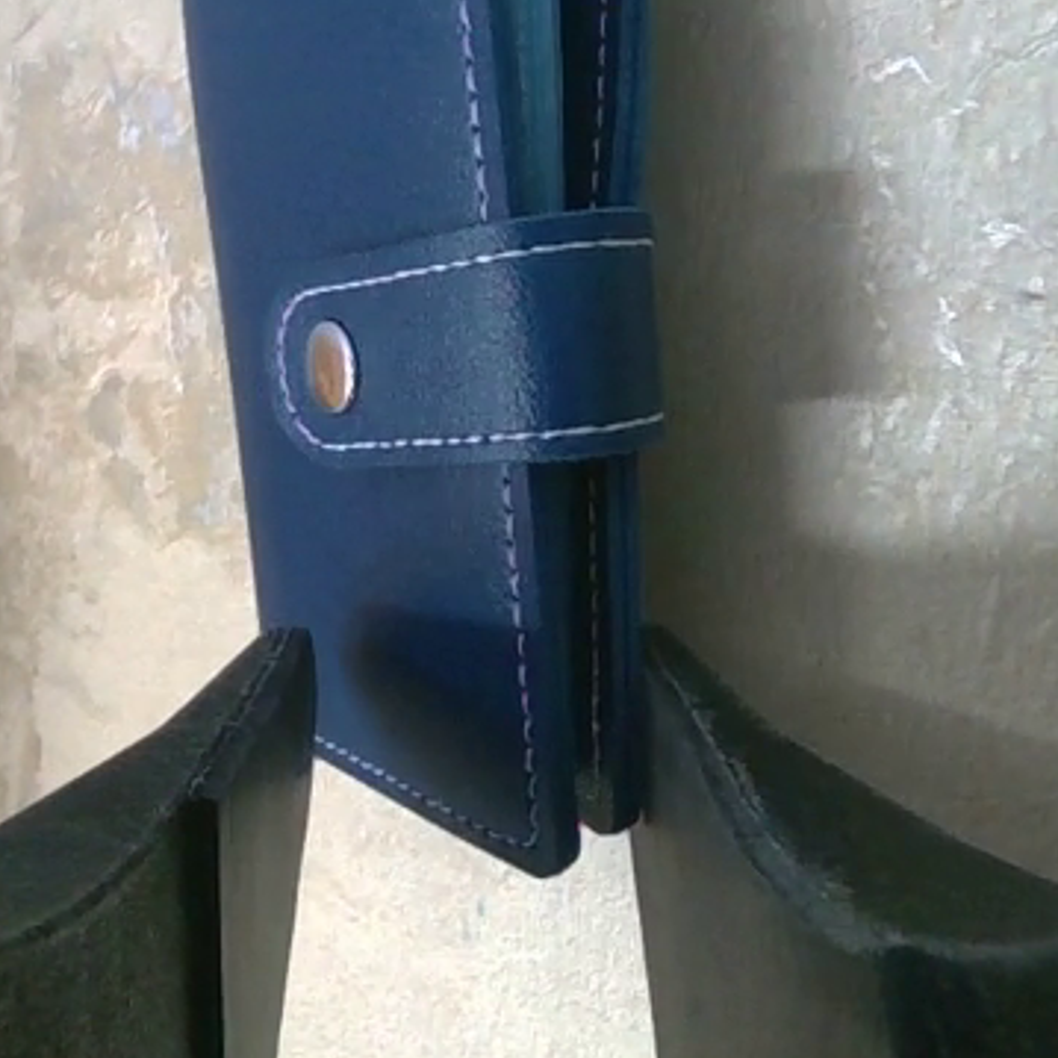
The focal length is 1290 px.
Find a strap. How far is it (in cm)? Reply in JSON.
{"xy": [470, 337], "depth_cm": 12.1}
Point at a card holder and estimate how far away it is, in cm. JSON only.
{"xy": [417, 13], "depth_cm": 11.9}
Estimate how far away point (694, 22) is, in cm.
13.4
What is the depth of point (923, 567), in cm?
12.8
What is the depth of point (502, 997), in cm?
18.4
